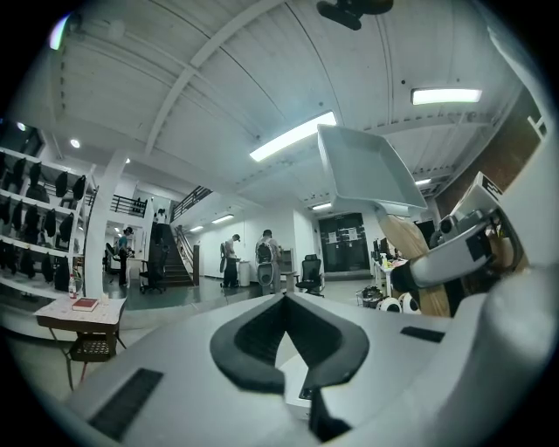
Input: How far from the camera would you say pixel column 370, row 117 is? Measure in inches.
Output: It's roughly 54.9 in from the lens.
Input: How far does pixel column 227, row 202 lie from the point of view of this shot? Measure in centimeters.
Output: Depth: 393.4 cm.
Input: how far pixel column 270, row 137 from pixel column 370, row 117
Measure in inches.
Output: I'd say 61.7 in.
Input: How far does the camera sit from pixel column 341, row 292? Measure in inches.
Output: It's roughly 123.6 in from the lens.
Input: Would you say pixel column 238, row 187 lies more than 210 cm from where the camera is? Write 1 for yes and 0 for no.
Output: 1
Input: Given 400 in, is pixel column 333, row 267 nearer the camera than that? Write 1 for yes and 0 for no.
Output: 1
